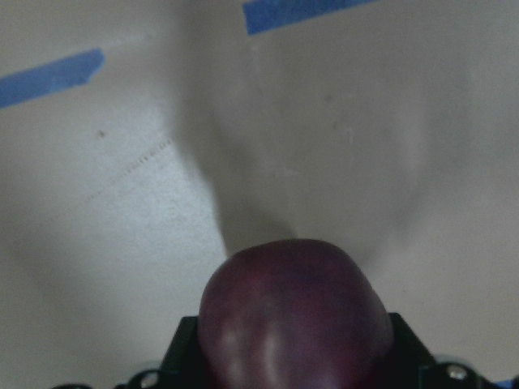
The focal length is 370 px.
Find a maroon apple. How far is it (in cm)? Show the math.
Pixel: (293, 318)
Endpoints: (199, 314), (387, 314)
Apparent size = 387 − 199 = 188 px
Physical size ≈ 7.1 cm
Distance from the camera = focal length × physical size / apparent size = 370 × 7.1 / 188 = 14.0 cm
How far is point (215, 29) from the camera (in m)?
0.127
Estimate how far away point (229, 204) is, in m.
0.163
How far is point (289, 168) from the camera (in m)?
0.155
